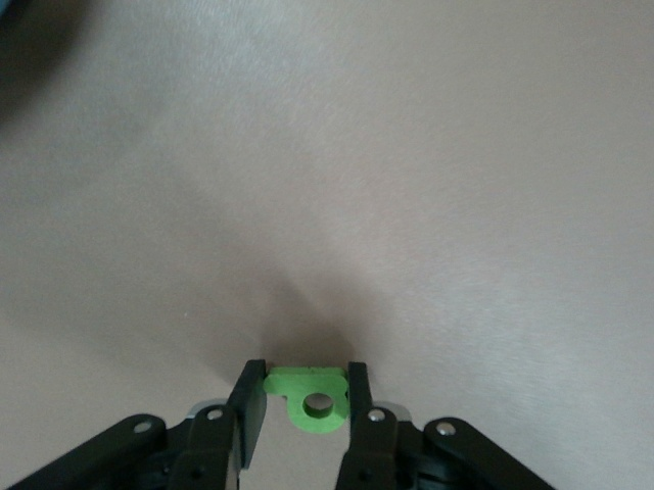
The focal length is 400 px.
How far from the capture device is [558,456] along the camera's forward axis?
0.166 m

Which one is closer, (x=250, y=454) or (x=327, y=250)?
(x=250, y=454)

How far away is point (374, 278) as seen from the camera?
15.6 cm

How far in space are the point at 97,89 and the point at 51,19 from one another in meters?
0.028

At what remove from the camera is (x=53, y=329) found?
15.7 cm

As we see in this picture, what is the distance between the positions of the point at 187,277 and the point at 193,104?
0.066 meters

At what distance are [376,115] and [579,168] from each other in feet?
0.267

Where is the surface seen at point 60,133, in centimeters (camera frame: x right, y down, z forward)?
(-10.2, -4.4, 14.8)

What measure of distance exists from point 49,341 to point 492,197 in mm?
185

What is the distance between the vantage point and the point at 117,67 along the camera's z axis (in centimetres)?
14.6

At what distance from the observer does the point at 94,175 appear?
0.493 feet

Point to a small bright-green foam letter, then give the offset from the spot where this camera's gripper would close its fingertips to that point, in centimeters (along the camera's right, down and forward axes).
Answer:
(306,397), offset (0.1, -0.3, -0.6)

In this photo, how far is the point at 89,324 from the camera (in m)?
0.157

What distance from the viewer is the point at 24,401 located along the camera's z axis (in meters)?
0.161

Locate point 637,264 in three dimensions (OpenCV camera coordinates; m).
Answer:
(0.122, 0.006, 0.157)

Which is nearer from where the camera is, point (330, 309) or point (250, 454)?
point (250, 454)

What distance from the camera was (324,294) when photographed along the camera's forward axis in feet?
0.514
